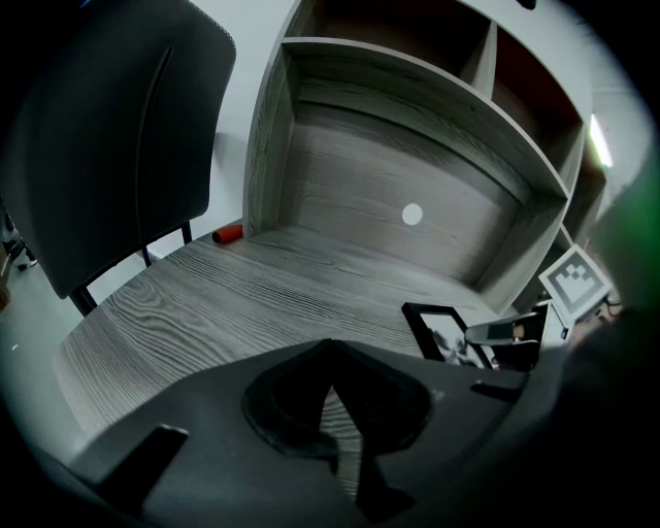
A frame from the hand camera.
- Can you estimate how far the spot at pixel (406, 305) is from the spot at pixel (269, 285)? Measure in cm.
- 19.2 cm
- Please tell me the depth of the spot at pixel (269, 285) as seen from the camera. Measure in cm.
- 19.0 cm
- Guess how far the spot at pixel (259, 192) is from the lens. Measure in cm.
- 25.0 cm
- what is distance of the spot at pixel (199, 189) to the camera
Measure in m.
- 0.281 m
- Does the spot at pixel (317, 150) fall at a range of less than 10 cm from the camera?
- no
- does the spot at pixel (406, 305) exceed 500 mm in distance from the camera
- no
